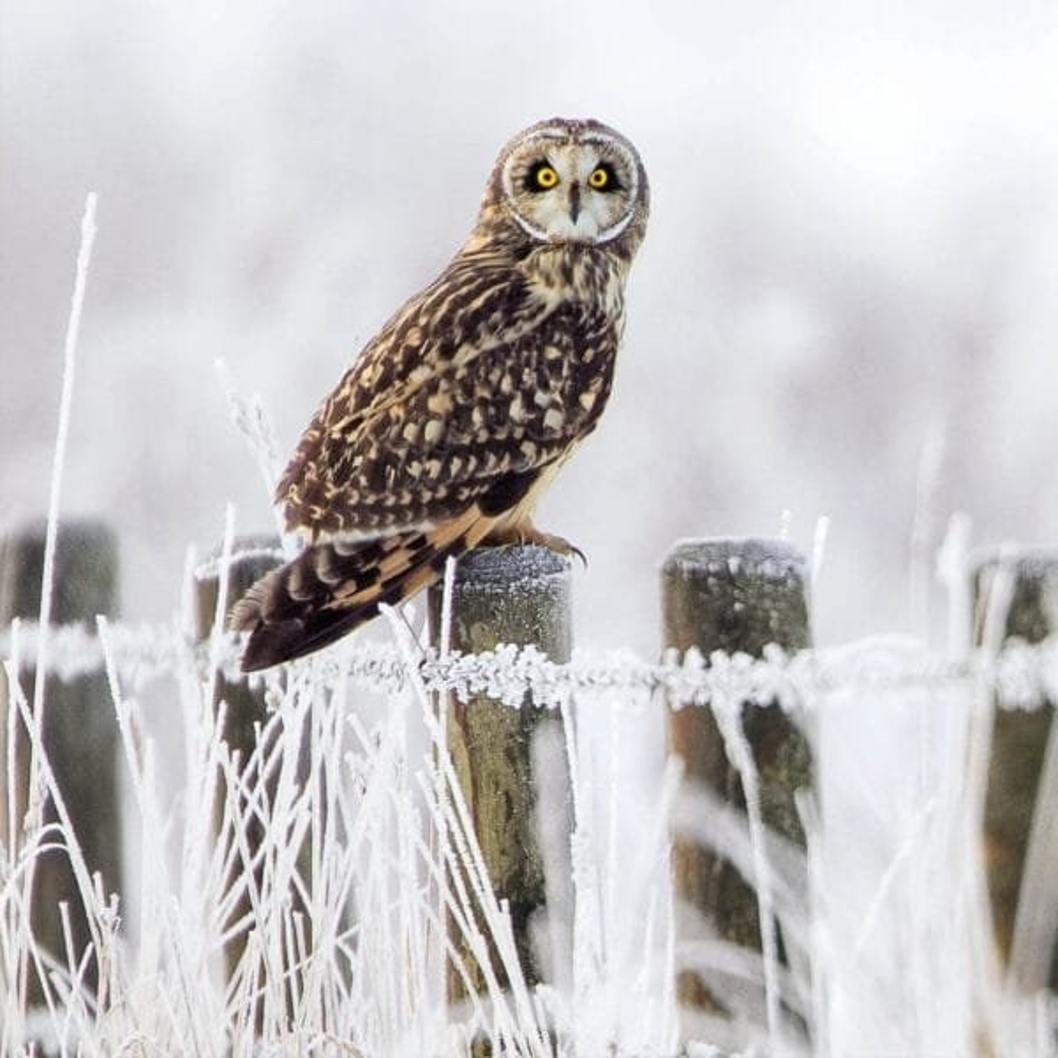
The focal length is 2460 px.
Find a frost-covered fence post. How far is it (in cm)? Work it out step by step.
Location: (782, 757)
Edge pixels: (715, 1007), (743, 538)
Size in pixels = sqrt((743 - 715)**2 + (1007 - 538)**2) = 470 px
Actual size ~ 23.5 cm
Distance = focal length * actual size / size in pixels = 2460 * 23.5 / 470 = 123.0 cm
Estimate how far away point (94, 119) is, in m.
1.58
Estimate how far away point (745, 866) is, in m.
1.23
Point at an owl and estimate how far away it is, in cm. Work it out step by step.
Location: (459, 394)
Edge pixels: (258, 669), (628, 145)
Size in pixels = sqrt((628 - 258)**2 + (669 - 145)**2) = 641 px
Actual size ~ 38.2 cm
Distance = focal length * actual size / size in pixels = 2460 * 38.2 / 641 = 146.6 cm
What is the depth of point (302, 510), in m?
1.43
